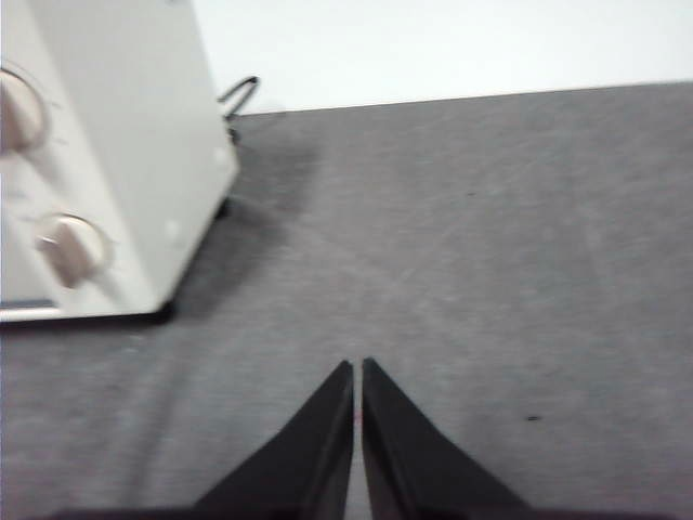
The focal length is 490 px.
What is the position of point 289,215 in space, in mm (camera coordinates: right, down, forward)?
(-59, -39, 436)

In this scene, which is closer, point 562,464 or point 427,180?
point 562,464

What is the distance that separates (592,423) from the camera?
235 mm

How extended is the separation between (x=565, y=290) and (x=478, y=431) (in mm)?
127

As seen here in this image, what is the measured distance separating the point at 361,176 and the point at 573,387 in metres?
0.299

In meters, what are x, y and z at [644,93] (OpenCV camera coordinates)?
(0.360, -0.205, 0.609)

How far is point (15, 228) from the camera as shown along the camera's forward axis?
263 mm

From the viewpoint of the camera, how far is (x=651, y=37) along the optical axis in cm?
61.1

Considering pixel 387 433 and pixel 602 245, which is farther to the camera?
pixel 602 245

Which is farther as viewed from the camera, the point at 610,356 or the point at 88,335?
the point at 88,335

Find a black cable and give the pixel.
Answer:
(251, 82)

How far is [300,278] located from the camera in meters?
0.354

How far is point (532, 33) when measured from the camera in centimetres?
61.3

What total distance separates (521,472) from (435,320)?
0.349 feet

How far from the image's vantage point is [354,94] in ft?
2.173

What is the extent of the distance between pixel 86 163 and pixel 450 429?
221 mm

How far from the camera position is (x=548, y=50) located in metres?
0.624

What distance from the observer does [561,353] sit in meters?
0.273
